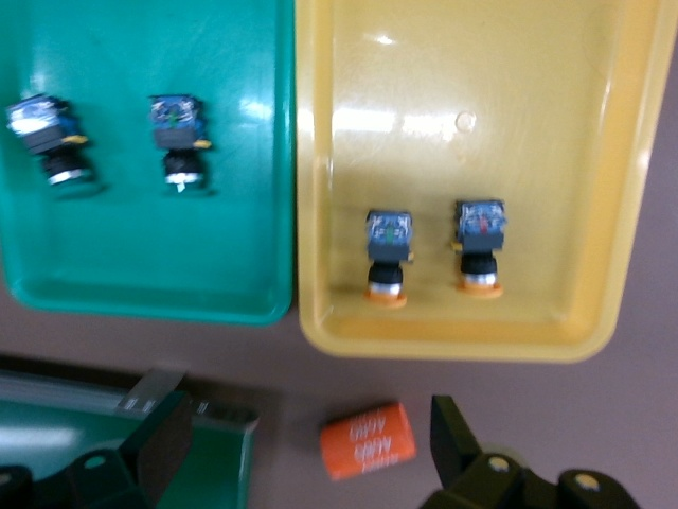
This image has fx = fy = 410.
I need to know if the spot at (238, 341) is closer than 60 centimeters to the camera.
yes
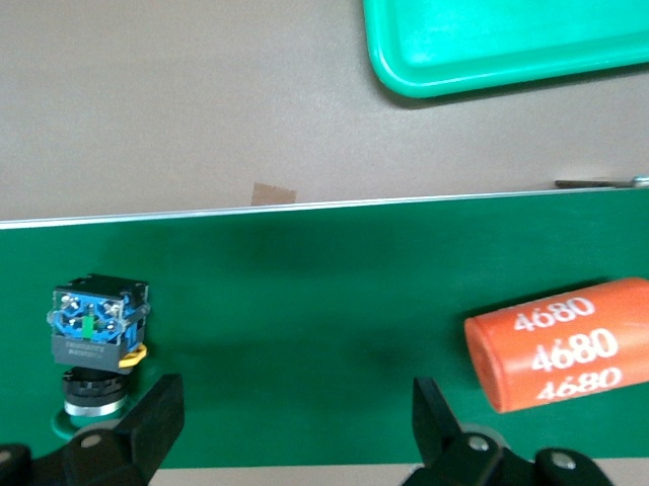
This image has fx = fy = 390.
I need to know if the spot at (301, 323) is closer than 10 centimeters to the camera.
no
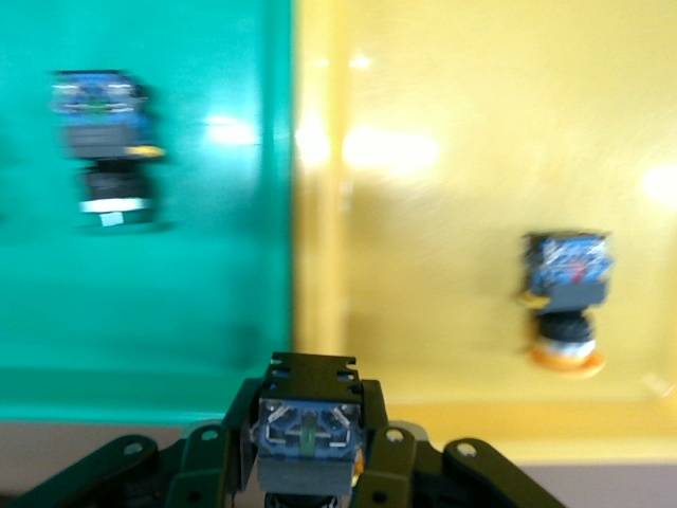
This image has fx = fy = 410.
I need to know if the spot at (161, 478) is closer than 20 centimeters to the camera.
yes
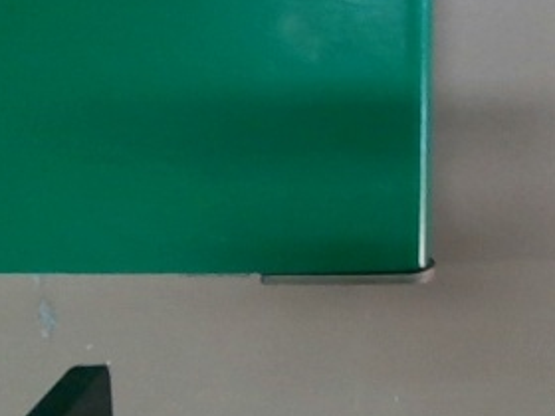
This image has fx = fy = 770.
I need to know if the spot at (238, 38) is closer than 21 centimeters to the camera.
no
